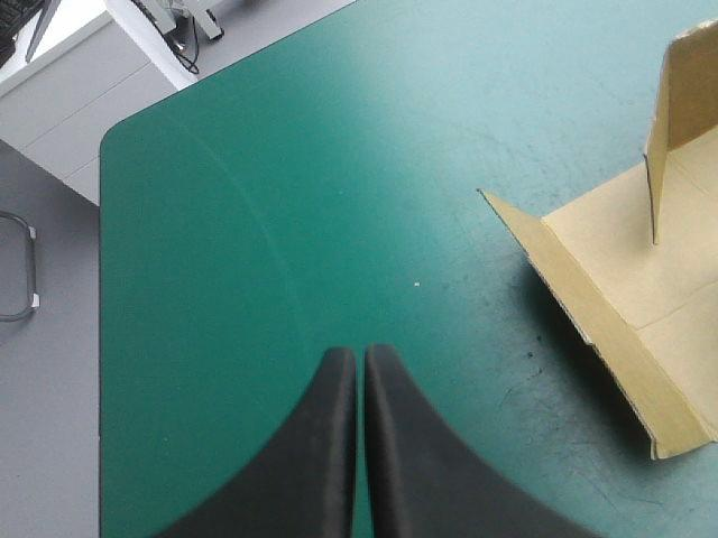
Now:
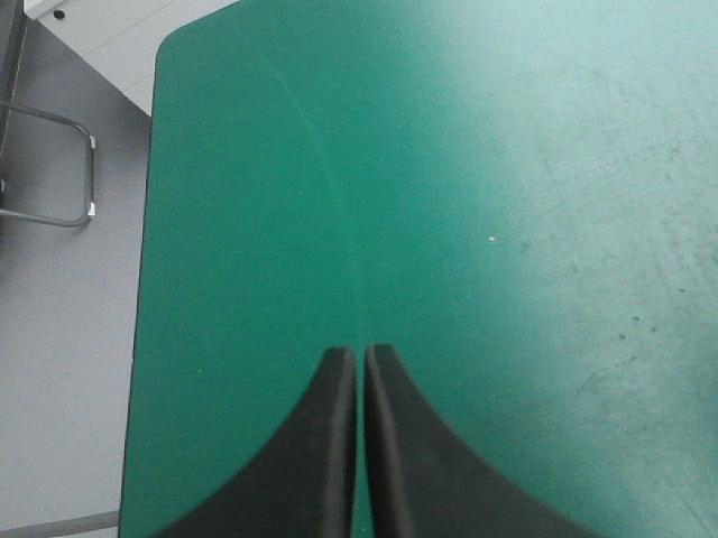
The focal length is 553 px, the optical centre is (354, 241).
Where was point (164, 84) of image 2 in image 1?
[109, 175]
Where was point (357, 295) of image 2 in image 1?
[305, 347]
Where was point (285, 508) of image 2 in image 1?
on the gripper
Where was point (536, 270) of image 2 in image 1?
[456, 306]
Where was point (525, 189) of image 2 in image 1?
[439, 238]
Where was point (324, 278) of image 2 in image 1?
[275, 335]
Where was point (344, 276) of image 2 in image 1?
[293, 331]
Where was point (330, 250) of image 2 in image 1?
[277, 309]
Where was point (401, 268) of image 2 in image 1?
[342, 318]
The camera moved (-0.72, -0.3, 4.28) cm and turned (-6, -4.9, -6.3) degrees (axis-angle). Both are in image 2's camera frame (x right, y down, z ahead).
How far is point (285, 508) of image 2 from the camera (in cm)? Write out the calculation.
Match in image 1: it moves with the camera, so can't triangulate
Depth by eye ≈ 6.3 cm
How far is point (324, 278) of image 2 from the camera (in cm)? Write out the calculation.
Match in image 1: (275, 335)
Lens distortion: small
Corrected for the turn = (275, 335) rotated by (6, 4.9, 6.3) degrees = (317, 269)
Shift in y = 269 - 278 = -9 px, too small to triangulate
Depth by eye ≈ 33.5 cm
